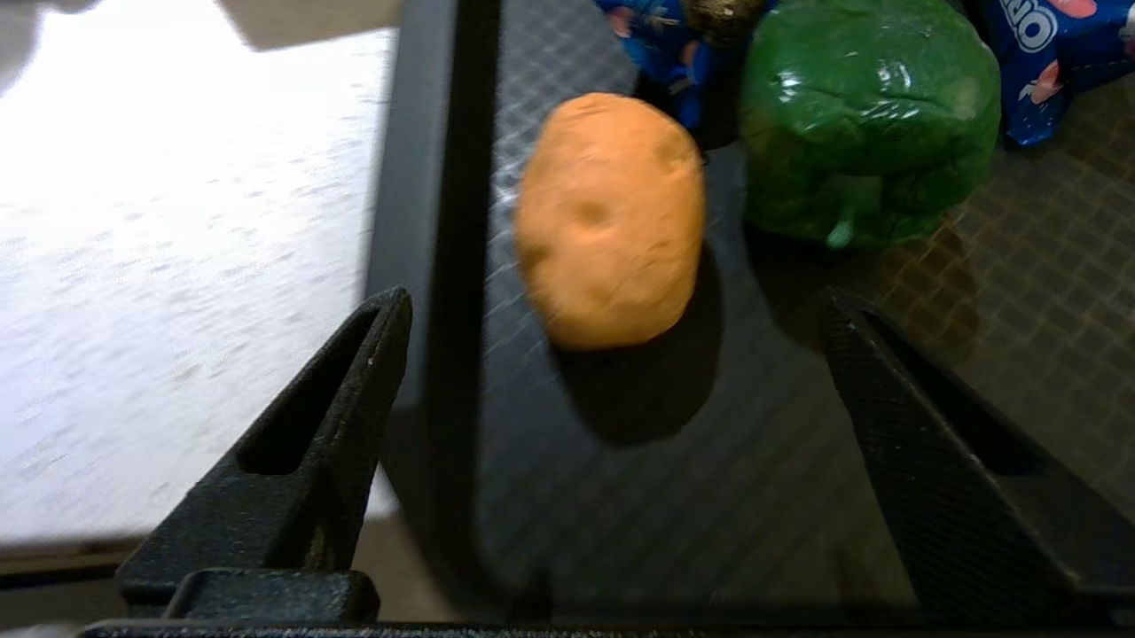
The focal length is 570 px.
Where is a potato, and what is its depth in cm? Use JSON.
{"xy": [611, 221], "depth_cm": 16.3}
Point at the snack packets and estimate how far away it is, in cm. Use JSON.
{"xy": [1056, 53], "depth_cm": 19.9}
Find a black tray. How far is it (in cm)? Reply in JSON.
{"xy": [622, 496], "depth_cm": 19.0}
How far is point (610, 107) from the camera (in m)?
0.176
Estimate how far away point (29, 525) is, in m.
0.207
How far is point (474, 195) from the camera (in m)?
0.224
